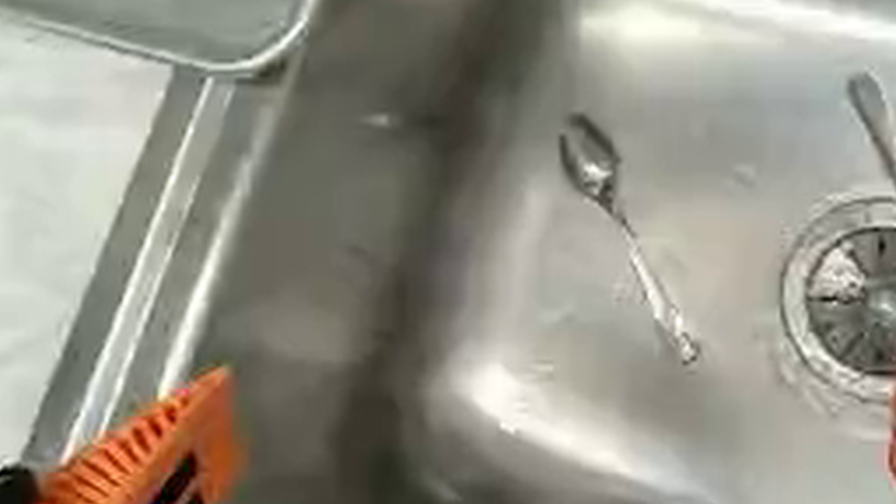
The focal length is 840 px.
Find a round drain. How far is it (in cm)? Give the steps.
Location: (880, 295)
Edge pixels: (883, 201), (883, 397)
Apparent span = 397 - 201 = 196 px
Real span ≈ 11.3 cm
Depth = focal length × real span / apparent span = 840 × 11.3 / 196 = 48.4 cm
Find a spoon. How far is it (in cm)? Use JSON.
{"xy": [589, 155], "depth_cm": 51.4}
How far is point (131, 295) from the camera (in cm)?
32.6
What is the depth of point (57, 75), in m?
0.35
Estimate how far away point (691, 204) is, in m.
0.51
